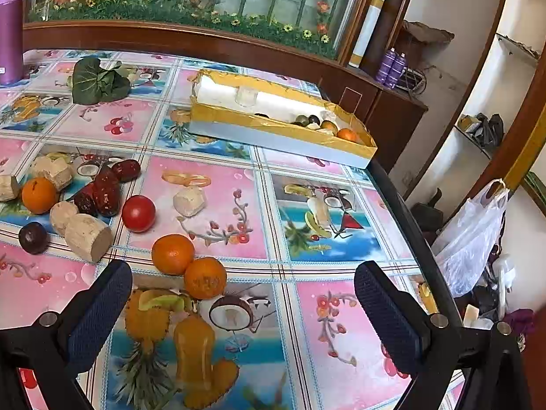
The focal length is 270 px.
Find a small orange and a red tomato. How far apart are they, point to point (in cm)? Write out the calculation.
Small orange: pixel (38, 194), depth ~ 18.7 cm
Red tomato: pixel (138, 210), depth ~ 21.0 cm
Gap across the image ~ 9.4 cm
Depth gap = 21.0 - 18.7 = 2.3 cm
Distance = sqrt(gap across the image**2 + depth gap**2) = sqrt(9.4**2 + 2.3**2) = 9.7 cm
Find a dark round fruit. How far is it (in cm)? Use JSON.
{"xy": [33, 236], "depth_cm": 16.4}
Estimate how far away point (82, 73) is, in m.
0.344
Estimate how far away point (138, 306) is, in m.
0.170
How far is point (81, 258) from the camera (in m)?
0.184
